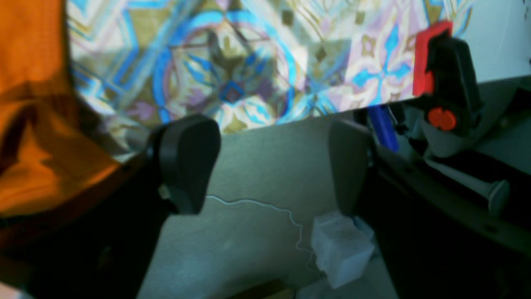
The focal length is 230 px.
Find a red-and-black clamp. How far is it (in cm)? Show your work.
Position in the image: (445, 84)
Endpoints: (429, 28), (454, 133)
Apparent span = sqrt((454 - 429)**2 + (133 - 28)**2) = 108 px
Actual span ~ 8.9 cm
Distance = focal length * actual span / apparent span = 230 * 8.9 / 108 = 19.0 cm
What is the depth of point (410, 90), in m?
0.200
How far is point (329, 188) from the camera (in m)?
1.541
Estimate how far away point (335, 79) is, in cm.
16.2
